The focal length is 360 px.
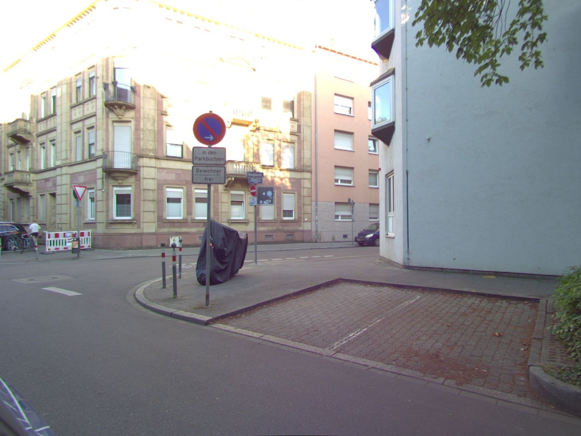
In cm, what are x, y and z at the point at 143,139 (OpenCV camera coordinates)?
(-825, -429, 2061)

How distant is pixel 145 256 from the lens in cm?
1849

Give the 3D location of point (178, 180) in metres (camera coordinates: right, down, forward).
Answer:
(-6.60, -2.17, 21.71)

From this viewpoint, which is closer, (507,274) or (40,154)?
(507,274)

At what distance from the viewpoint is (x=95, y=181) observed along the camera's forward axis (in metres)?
21.3

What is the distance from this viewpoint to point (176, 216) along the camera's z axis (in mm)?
21870

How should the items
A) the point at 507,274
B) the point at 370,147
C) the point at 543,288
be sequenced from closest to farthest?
the point at 543,288
the point at 507,274
the point at 370,147

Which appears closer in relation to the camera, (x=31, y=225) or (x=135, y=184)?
(x=135, y=184)

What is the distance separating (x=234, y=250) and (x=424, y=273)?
199 inches

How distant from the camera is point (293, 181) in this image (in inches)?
1014

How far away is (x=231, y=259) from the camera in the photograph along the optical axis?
30.2ft

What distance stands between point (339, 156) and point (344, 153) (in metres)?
0.52

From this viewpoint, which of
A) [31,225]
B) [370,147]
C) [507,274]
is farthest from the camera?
[370,147]

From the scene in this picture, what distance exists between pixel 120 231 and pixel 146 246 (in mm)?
1588

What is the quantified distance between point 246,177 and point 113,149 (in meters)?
11.5

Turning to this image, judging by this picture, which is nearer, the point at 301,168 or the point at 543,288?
the point at 543,288

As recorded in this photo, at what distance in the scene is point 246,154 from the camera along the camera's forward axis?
2378cm

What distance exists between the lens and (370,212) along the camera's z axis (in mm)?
29670

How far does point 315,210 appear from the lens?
2657 cm

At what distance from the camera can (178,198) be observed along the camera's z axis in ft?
71.6

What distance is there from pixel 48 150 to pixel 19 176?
9.91ft

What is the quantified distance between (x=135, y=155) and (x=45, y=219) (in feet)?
33.9

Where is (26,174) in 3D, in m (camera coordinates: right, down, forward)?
(-18.79, -3.03, 26.38)
